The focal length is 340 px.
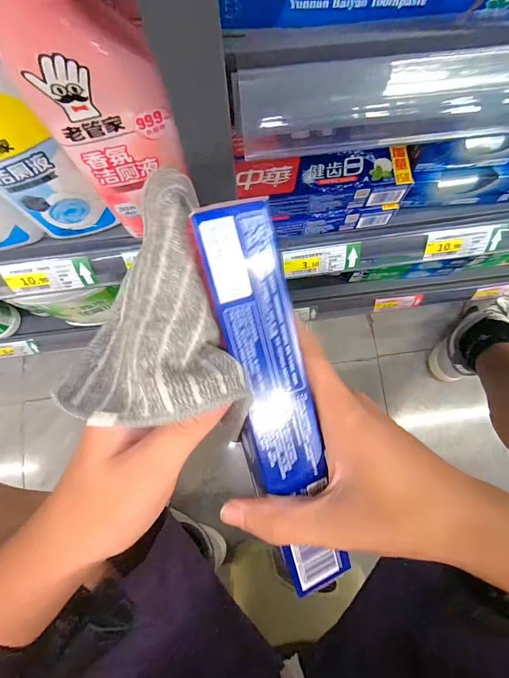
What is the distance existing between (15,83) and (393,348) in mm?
752

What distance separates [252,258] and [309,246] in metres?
0.25

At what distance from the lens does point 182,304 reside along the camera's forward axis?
0.505 ft

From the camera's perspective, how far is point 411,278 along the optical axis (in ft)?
2.10

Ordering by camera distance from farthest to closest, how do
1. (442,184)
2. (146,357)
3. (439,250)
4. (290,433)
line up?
(439,250)
(442,184)
(290,433)
(146,357)

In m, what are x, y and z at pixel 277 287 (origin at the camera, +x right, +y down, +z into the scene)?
(0.012, -0.026, 0.170)

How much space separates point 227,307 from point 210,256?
25 mm

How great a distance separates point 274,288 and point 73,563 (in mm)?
169

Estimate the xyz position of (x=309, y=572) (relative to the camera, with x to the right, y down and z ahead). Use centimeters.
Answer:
(3.2, 13.8, 19.9)

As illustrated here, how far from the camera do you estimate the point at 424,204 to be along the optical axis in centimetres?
38.7

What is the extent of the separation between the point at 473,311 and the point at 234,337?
72.3cm

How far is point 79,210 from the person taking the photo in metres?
0.31

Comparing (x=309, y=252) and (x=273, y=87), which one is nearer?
(x=273, y=87)

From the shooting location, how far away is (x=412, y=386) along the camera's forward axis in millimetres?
730

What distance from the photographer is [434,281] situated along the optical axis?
2.121 ft

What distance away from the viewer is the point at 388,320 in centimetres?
74.5

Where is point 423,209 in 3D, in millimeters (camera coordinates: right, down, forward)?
(196, -151, 392)

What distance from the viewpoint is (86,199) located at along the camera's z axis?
300 millimetres

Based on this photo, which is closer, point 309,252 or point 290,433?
point 290,433

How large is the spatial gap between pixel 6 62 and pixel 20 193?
12.1cm

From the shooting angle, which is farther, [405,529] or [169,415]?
[405,529]

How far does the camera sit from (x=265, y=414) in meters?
0.18

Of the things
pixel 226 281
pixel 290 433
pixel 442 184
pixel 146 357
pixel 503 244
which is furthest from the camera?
pixel 503 244
